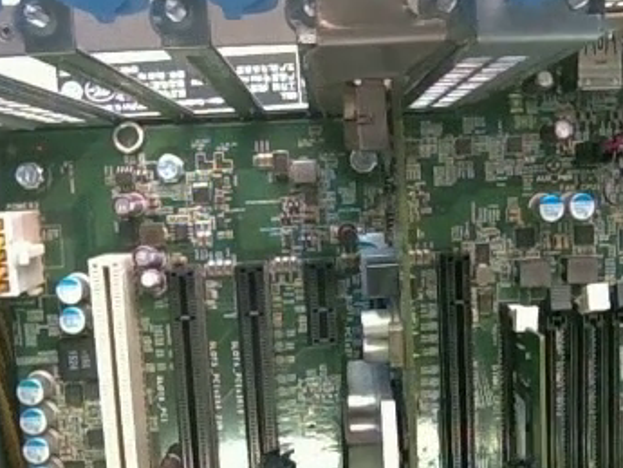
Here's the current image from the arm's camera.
[INFO] depth of pixel <260, 185> (mm): 220
[INFO] depth reading for pixel <181, 380> (mm): 223
[INFO] distance camera to pixel <437, 136> (mm): 217
